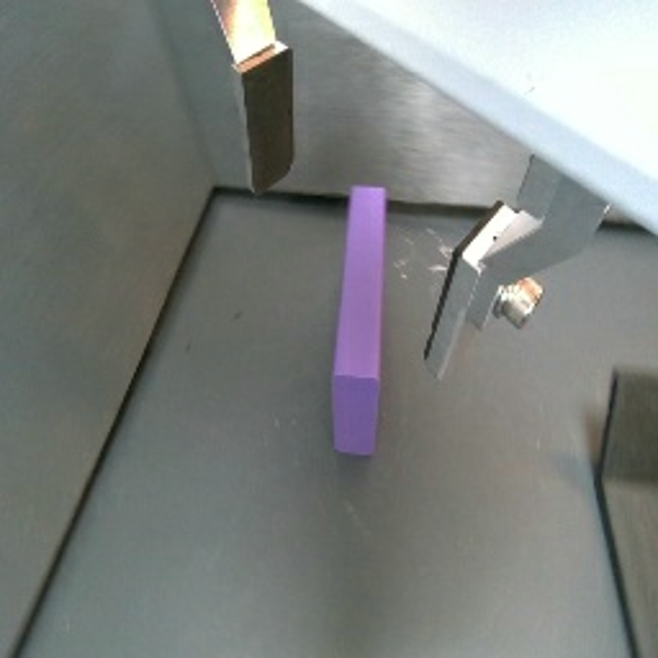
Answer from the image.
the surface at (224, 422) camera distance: 22.2 centimetres
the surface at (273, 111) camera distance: 16.0 centimetres
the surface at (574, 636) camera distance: 16.5 centimetres
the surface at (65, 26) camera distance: 25.3 centimetres
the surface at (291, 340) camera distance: 24.7 centimetres
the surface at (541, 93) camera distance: 6.2 centimetres
